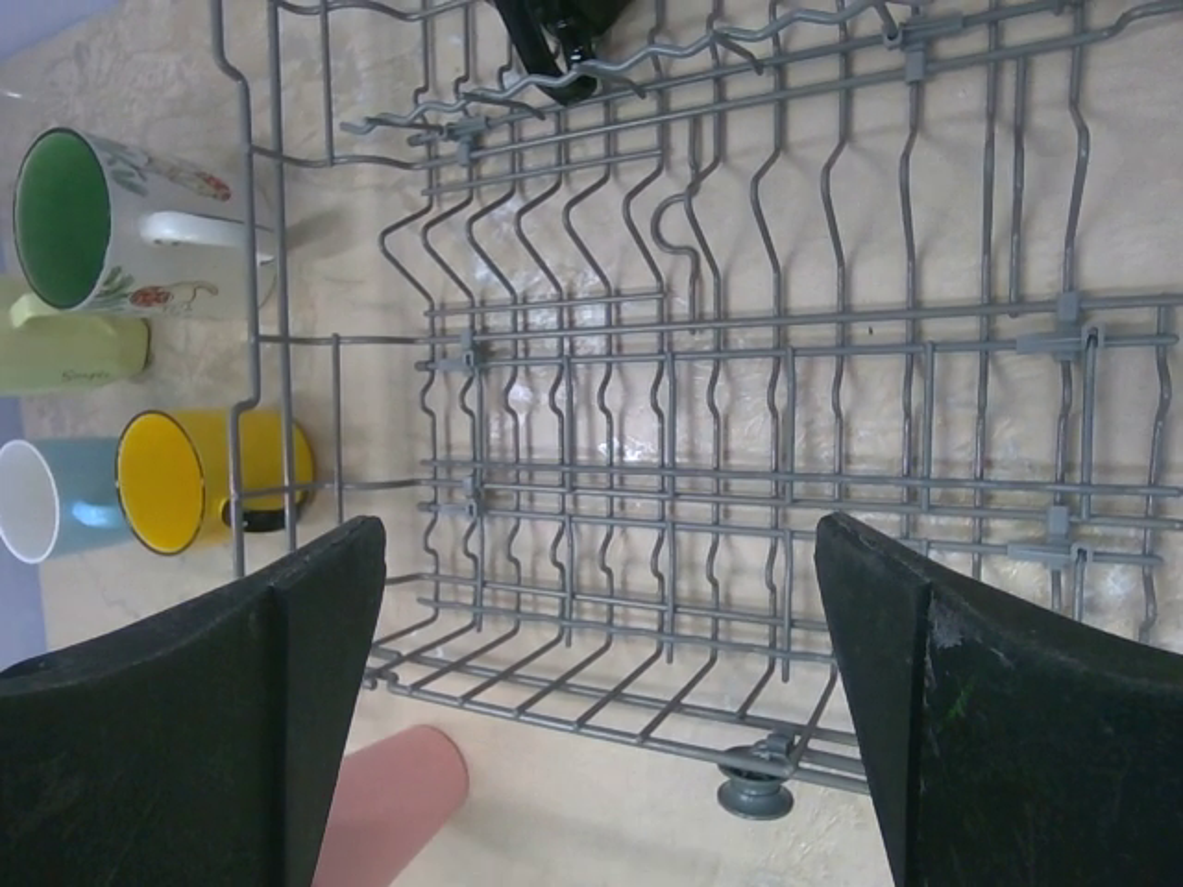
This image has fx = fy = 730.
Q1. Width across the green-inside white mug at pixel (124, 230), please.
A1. I'd estimate 9.6 centimeters.

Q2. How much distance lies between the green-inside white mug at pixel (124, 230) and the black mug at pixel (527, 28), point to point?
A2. The distance is about 25.5 centimeters.

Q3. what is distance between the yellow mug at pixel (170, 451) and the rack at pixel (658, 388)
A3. Looks like 32.7 centimeters.

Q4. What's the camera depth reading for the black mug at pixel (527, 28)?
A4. 31.1 centimeters from the camera.

